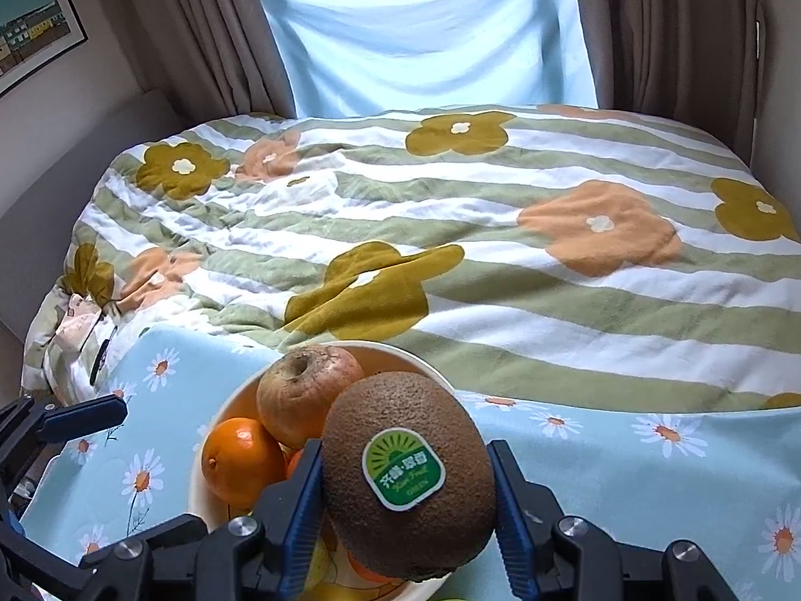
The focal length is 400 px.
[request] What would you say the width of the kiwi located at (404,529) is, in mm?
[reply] 45
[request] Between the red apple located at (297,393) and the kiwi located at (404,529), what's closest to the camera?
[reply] kiwi
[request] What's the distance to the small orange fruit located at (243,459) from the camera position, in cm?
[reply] 22.2
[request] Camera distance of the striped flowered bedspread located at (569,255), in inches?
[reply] 21.6
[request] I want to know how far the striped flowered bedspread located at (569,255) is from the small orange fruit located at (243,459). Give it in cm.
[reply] 52.0
